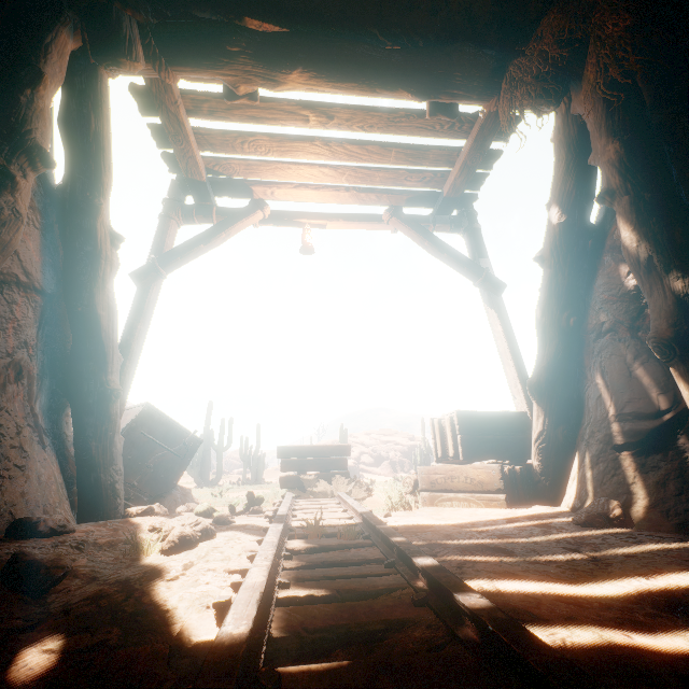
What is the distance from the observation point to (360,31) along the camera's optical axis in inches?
125

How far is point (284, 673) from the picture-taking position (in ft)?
2.94

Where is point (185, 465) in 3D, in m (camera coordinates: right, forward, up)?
(-2.25, 4.89, -1.72)

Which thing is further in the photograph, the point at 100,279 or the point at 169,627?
the point at 100,279

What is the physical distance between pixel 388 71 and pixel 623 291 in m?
2.94

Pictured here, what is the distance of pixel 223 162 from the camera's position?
475cm

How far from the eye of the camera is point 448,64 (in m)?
3.19

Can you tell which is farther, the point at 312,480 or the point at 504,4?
the point at 312,480

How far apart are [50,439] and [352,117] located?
4.58 metres

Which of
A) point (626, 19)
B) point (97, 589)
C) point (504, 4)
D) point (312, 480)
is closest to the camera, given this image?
point (97, 589)

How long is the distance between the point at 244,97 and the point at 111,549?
401 centimetres

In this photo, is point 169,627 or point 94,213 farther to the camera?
point 94,213

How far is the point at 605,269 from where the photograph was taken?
333 cm

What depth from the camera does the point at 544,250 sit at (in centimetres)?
374

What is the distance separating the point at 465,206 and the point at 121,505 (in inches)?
243

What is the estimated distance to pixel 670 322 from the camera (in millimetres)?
2312

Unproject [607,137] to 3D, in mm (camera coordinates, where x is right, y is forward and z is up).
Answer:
(2201, 2881, 1733)

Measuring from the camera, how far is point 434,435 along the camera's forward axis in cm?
471

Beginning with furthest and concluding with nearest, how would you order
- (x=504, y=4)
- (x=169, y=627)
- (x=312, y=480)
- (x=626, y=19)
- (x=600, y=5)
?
(x=312, y=480)
(x=504, y=4)
(x=626, y=19)
(x=600, y=5)
(x=169, y=627)

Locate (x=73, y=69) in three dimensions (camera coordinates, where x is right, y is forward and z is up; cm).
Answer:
(-231, 293, 234)

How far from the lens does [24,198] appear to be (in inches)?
87.7

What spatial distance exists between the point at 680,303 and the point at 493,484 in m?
2.29

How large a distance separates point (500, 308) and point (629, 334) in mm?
2156
